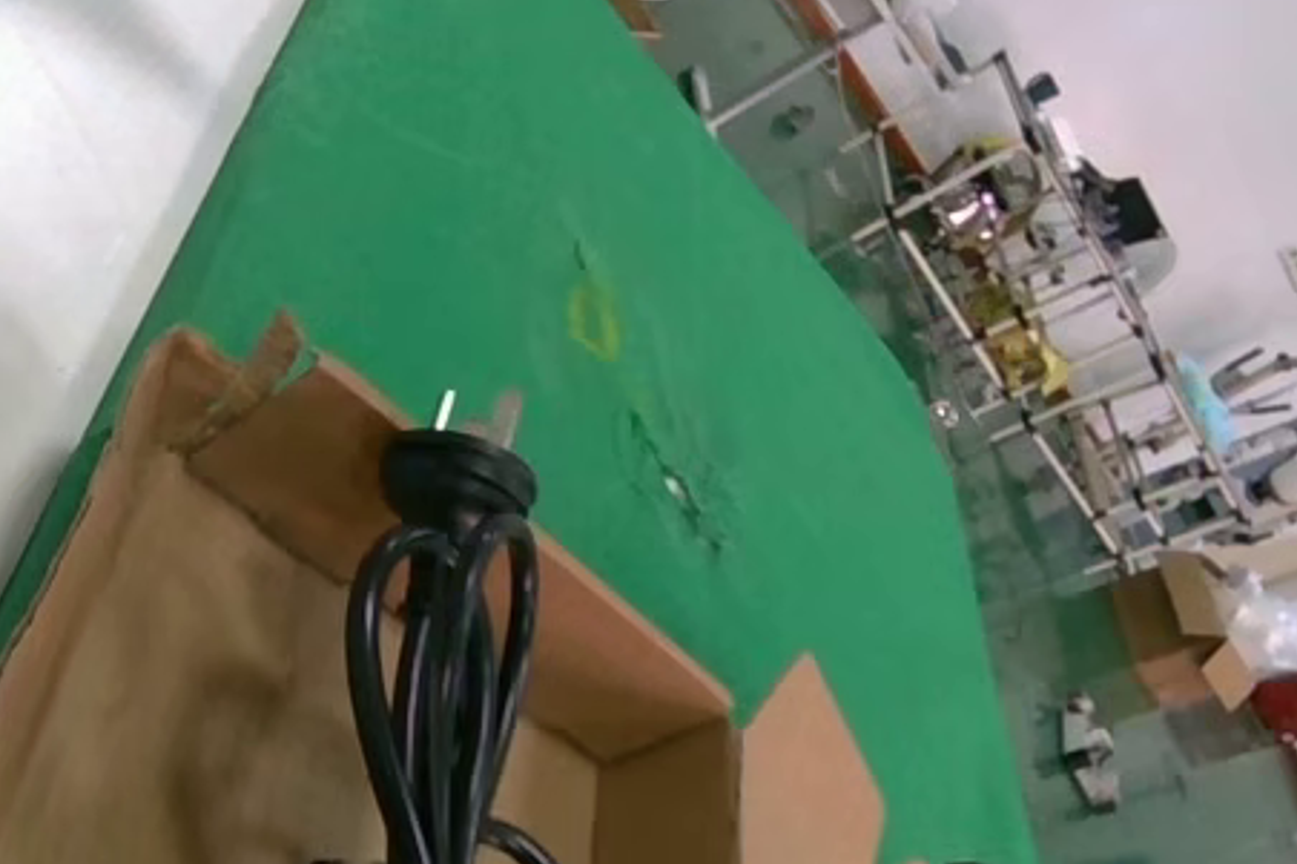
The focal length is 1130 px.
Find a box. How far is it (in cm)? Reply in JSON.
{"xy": [1172, 618], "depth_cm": 488.9}
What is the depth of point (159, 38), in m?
0.357
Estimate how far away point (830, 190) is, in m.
4.250
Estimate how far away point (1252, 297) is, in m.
5.179
